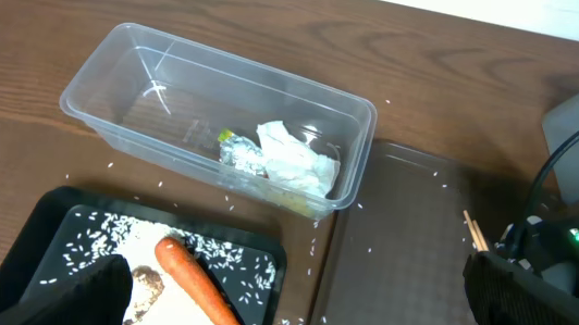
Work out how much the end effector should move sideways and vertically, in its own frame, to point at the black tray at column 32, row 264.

Left by 28.2 cm / down by 20.3 cm

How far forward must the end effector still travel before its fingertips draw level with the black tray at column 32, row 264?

Approx. 20.4 cm

